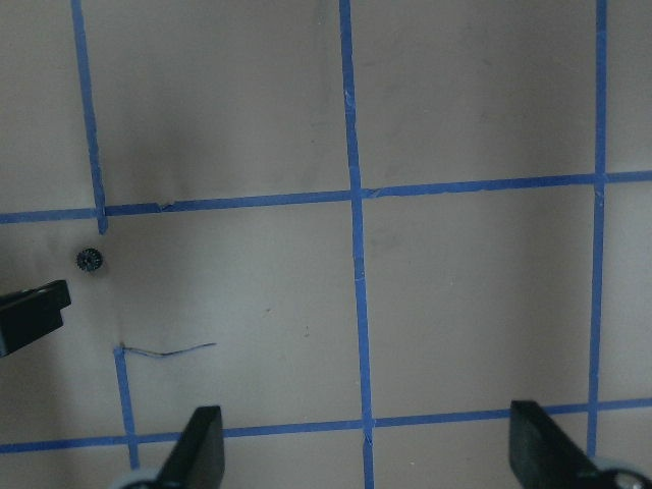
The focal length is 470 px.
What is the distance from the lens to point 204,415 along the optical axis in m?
0.138

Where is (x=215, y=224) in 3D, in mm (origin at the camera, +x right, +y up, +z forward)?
(-109, 19, 460)

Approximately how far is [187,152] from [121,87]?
0.083 meters

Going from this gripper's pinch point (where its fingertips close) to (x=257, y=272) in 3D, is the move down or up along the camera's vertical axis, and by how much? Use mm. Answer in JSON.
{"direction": "up", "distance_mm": 30}

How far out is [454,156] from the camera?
45.5 cm

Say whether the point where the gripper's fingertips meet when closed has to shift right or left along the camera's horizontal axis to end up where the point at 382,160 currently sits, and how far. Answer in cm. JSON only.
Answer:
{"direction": "right", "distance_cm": 4.0}

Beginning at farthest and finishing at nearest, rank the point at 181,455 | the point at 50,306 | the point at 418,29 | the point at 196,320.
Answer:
1. the point at 196,320
2. the point at 418,29
3. the point at 50,306
4. the point at 181,455

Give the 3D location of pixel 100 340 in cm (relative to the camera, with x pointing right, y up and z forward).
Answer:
(-22.9, -9.7, 47.5)

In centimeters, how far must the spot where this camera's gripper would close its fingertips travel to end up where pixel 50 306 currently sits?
32.0

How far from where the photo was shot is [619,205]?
0.466 meters

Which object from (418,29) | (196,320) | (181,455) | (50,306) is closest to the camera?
(181,455)

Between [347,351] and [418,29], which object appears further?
[347,351]

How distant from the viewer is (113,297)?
1.538 ft

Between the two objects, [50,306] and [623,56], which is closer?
[50,306]

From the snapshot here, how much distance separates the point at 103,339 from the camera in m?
0.475

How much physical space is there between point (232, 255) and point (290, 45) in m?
0.205

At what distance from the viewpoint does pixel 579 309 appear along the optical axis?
1.579 ft

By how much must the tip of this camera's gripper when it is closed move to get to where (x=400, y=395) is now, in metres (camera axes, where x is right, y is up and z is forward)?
(0.064, -0.099, 0.332)

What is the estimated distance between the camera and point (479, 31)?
1.435ft

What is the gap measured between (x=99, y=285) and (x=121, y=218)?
0.072 meters

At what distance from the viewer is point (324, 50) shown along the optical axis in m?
0.437

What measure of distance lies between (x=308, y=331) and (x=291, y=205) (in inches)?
5.06

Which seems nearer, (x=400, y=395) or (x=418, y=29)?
(x=418, y=29)

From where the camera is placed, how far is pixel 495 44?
440mm

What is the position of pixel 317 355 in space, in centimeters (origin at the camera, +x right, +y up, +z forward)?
(-1.1, -11.3, 48.3)

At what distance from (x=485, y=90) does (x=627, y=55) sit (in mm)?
138

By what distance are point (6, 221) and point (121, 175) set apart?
0.400 ft
